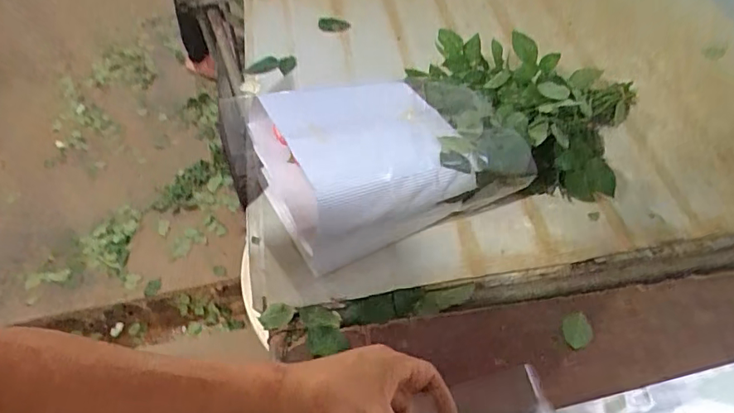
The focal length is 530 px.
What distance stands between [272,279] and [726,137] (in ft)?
2.14

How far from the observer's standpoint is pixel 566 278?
650 mm

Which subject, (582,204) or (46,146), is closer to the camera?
(582,204)

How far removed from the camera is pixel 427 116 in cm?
64.9

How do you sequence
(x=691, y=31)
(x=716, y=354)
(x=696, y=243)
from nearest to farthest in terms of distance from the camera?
(x=716, y=354)
(x=696, y=243)
(x=691, y=31)

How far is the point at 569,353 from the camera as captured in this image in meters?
0.57

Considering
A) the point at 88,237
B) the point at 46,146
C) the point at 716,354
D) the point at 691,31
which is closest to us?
the point at 716,354

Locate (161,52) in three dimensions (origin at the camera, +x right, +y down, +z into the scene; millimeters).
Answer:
(-798, -598, 2071)

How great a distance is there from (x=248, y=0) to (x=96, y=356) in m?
0.88

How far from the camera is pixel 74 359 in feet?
1.13

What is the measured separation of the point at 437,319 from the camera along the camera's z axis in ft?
2.05

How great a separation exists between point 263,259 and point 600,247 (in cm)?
42.2

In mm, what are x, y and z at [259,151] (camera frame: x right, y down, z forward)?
(-135, -70, 670)

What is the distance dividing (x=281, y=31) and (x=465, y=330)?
72.9cm

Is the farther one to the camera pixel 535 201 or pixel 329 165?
pixel 535 201

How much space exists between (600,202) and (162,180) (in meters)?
1.43

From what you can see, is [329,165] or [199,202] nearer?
[329,165]

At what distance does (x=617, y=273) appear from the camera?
637 millimetres

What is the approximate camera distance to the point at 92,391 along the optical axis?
0.34 meters

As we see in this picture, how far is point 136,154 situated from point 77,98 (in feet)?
1.18

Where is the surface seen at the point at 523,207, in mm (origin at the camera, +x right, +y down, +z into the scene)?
(207, 1, 702)

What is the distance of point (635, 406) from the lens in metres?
0.54

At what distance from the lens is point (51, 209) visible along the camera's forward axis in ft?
5.54
